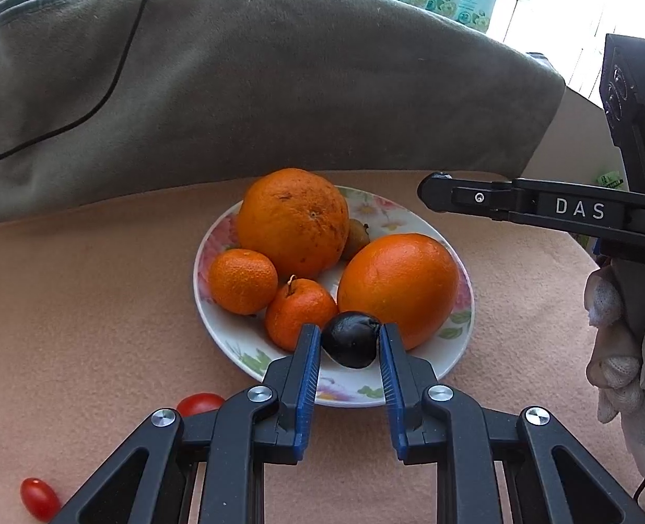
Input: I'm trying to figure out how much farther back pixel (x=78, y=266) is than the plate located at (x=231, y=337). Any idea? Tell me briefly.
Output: Measured from the camera, pixel (x=78, y=266) sits behind the plate located at (x=231, y=337) by 3.4 centimetres.
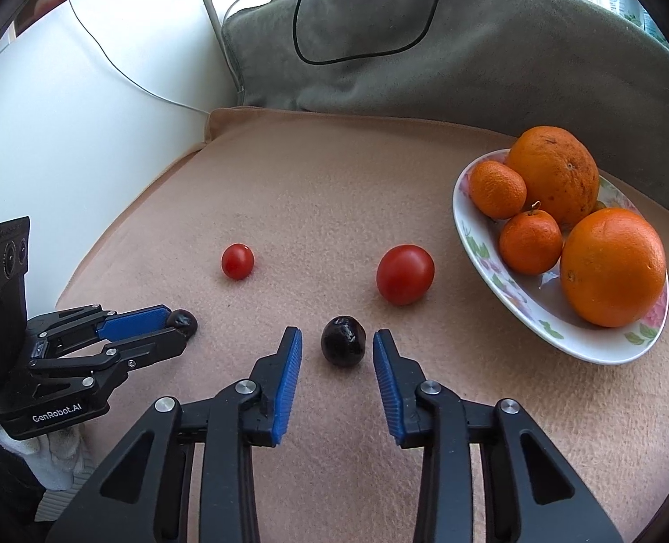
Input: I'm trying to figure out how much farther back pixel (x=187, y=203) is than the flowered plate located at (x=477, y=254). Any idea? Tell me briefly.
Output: Measured from the camera, pixel (x=187, y=203) sits behind the flowered plate located at (x=477, y=254) by 15.1 centimetres.
